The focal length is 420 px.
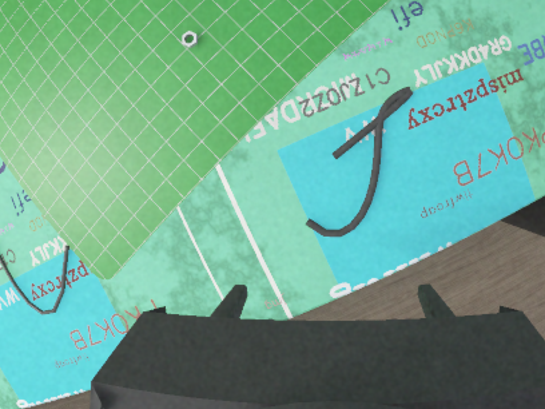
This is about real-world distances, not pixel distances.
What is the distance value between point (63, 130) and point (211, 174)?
117 millimetres

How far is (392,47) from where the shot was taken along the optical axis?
24.8cm

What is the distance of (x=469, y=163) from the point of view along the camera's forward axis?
0.833 ft

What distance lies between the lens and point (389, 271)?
0.267 m

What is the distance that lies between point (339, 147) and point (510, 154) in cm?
12.1

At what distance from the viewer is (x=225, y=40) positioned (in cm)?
25.6

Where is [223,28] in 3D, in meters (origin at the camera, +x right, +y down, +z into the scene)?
(-0.035, -0.114, 0.255)

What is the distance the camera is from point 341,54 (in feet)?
0.825

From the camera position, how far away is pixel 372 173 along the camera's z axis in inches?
10.08

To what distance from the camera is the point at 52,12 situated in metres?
0.262

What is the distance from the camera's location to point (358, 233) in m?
0.265

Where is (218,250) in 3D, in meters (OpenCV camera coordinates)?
(-0.036, 0.031, 0.274)

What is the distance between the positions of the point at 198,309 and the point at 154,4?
211 mm

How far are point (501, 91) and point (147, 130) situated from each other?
243 millimetres
